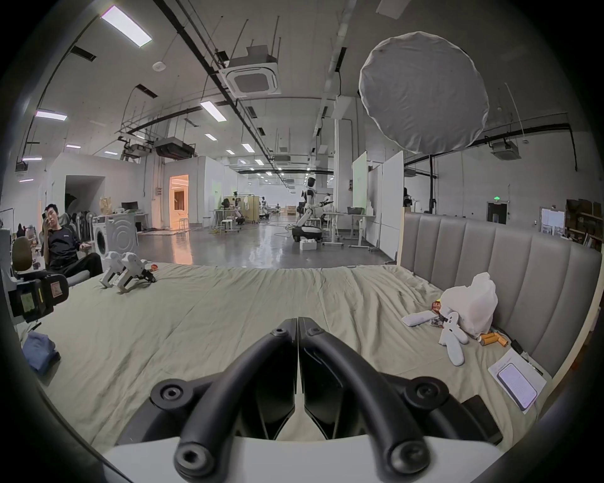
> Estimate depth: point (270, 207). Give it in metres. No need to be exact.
About 7.00 metres
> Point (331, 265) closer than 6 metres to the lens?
Yes
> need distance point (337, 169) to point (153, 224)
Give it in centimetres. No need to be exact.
About 726 centimetres
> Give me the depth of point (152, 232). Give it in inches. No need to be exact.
About 202 inches
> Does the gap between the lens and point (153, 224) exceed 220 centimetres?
Yes
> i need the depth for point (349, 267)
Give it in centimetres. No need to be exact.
About 105 centimetres
